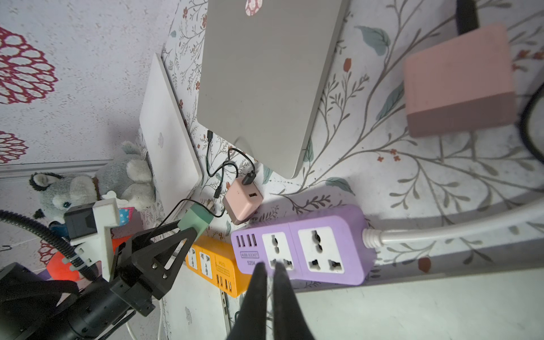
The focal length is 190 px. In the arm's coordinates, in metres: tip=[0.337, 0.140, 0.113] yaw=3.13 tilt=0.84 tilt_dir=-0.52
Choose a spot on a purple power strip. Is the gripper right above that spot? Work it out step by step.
Purple power strip: pixel (323, 218)
Spot straight below the gripper: (336, 231)
Error right in the picture ≈ -0.011 m
Error up in the picture ≈ 0.007 m
Picture right, in the arm's axes = (cos(yaw), sin(yaw)) = (cos(3.13), sin(3.13)) = (-1.000, 0.012)
Picture up, in the arm's axes = (-sin(yaw), cos(yaw)) = (-0.012, -1.000)
Move = error right × picture right + error up × picture up = -0.011 × (-1.000, 0.012) + 0.007 × (-0.012, -1.000) = (0.011, -0.007) m
Goal = tip + move = (0.337, 0.140) + (0.011, -0.007) = (0.348, 0.133) m
Distance to move = √(0.011² + (-0.007)²) = 0.013 m
Lined up (within 0.02 m)? 0.013 < 0.02, so yes
